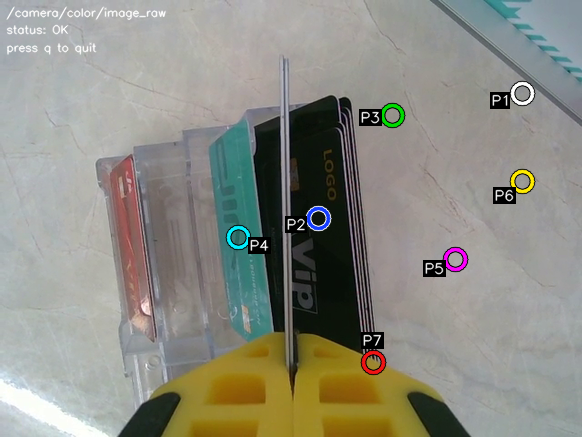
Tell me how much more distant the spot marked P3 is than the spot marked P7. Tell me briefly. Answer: 6.1 inches more distance.
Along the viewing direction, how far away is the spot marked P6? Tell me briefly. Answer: I'd estimate 9.5 inches.
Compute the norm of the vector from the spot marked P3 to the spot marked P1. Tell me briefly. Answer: About 3.7 inches, straight-line.
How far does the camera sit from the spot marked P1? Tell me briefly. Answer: Somewhere near 9.4 inches.
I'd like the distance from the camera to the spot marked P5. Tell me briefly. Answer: That's 9.3 inches.
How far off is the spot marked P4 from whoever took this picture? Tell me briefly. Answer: Around 5.4 inches.
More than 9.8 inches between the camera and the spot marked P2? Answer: No
